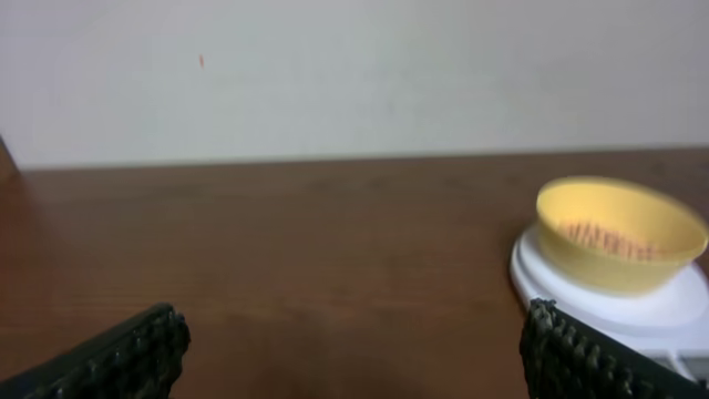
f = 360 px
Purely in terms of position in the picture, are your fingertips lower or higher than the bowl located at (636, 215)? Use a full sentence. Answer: In the picture, the fingertips appear lower than the bowl located at (636, 215).
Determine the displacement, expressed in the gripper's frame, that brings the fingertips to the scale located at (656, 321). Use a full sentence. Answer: The fingertips will meet the scale located at (656, 321) after a gripper-frame move of 226 mm to the right, 128 mm down and 130 mm forward.
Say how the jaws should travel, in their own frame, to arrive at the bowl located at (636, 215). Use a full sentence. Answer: The hand-frame displacement from the fingertips to the bowl located at (636, 215) is 256 mm to the right, 84 mm down and 217 mm forward.
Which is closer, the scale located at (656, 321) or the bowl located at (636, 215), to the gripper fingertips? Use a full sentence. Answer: Of the scale and the bowl, the one the claw is nearest to is the scale.
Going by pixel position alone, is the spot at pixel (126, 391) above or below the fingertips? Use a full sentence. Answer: The spot at pixel (126, 391) appears below the fingertips in the image.
